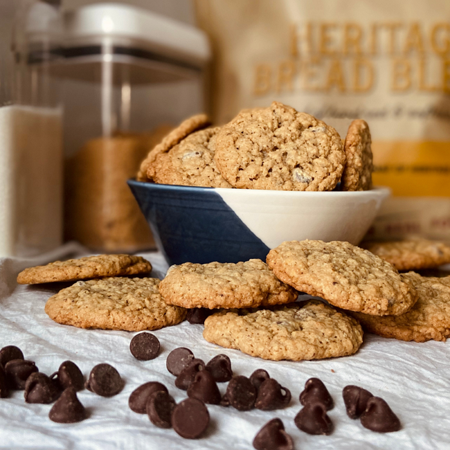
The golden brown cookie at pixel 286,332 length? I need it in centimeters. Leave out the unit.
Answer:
7.5
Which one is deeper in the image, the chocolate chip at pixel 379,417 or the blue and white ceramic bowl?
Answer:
blue and white ceramic bowl
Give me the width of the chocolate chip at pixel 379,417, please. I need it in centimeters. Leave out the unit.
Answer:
1.6
